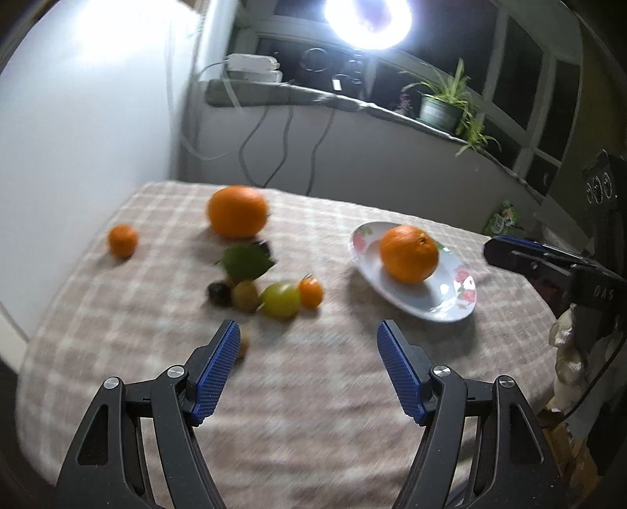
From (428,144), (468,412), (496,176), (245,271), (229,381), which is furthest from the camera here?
(496,176)

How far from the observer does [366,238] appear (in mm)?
303

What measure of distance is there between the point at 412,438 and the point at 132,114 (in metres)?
0.561

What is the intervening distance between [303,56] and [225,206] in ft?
4.374

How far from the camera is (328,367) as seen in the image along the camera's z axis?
180mm

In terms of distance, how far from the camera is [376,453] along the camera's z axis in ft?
0.414

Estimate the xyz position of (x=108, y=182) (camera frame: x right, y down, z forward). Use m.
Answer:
(-0.311, -0.121, 0.262)

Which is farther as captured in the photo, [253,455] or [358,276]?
[358,276]

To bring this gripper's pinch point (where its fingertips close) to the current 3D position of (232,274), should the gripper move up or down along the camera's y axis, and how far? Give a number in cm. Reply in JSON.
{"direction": "up", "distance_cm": 2.2}

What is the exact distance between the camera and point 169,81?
13.67 inches

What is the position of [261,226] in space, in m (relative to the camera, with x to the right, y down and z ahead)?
(-0.057, -0.040, 0.286)

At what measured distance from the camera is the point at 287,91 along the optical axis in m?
0.506

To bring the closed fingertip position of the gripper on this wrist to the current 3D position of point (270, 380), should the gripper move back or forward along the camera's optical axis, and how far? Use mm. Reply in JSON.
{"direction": "forward", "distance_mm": 32}

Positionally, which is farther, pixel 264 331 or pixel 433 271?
pixel 433 271

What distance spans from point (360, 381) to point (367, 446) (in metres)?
0.056

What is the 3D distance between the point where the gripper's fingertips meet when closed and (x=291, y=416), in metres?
0.077

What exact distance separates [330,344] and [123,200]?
15.82 inches

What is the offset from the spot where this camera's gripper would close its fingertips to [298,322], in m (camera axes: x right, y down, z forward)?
(-0.010, 0.021, 0.079)

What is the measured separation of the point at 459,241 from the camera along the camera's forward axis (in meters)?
0.436

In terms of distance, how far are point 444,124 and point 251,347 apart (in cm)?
85.1

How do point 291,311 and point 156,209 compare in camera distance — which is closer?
point 291,311

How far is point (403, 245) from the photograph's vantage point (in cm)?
25.4

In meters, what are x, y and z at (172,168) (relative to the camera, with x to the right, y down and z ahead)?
(-0.353, -0.237, 0.517)

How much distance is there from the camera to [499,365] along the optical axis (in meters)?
0.200

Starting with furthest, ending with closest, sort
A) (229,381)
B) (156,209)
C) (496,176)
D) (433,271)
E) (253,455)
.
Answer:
(496,176) > (156,209) > (433,271) > (229,381) > (253,455)

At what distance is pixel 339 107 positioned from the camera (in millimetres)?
543

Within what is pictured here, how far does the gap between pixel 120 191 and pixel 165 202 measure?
3.98 inches
